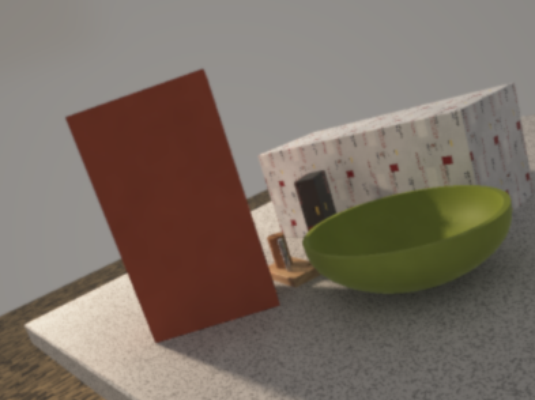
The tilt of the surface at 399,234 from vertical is 51 deg.
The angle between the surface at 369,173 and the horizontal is 90 deg.
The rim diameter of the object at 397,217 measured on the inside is 0.146 m.
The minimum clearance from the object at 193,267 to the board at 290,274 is 0.007 m.
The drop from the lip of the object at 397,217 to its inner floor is 0.044 m.
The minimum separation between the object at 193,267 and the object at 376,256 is 0.033 m.
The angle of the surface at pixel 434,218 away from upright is 39 deg.
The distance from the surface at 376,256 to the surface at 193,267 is 0.155 m.
